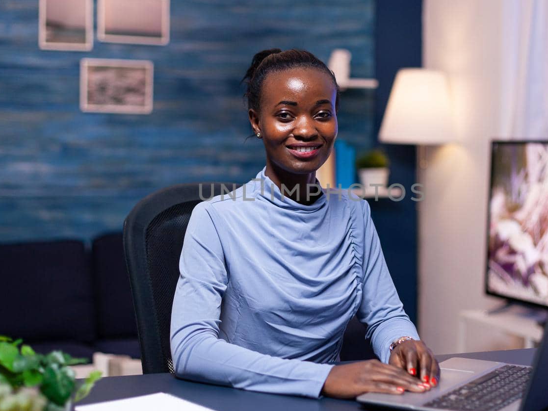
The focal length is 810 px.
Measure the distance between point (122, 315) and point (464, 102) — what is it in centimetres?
183

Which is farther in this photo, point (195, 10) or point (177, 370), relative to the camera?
point (195, 10)

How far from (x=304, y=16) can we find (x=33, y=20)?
1264mm

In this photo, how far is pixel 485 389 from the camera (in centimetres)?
120

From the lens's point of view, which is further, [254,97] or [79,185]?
[79,185]

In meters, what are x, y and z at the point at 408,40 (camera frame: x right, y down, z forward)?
(0.69, -0.85, 4.09)

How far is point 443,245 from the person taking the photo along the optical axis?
12.9 ft

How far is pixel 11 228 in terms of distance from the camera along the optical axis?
11.9 ft

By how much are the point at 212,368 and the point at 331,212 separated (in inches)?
18.8

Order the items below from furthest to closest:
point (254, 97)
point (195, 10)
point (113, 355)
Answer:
point (195, 10), point (113, 355), point (254, 97)

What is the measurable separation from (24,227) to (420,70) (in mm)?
1935

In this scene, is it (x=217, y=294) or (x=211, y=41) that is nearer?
(x=217, y=294)

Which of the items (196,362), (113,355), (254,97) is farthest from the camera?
(113,355)

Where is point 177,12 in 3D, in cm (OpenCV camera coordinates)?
(-45, -90, 375)

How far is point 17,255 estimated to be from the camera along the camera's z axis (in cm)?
342

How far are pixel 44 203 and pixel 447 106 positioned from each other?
6.21 ft

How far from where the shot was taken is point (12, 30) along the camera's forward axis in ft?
11.7

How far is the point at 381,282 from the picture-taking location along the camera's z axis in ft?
5.47

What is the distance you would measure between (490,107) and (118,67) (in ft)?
5.52

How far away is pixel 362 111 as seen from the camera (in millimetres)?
4050

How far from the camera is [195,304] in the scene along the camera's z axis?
1409 mm

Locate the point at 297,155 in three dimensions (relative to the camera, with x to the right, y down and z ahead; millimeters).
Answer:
(44, -94, 1521)

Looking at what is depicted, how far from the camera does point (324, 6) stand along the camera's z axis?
13.0ft
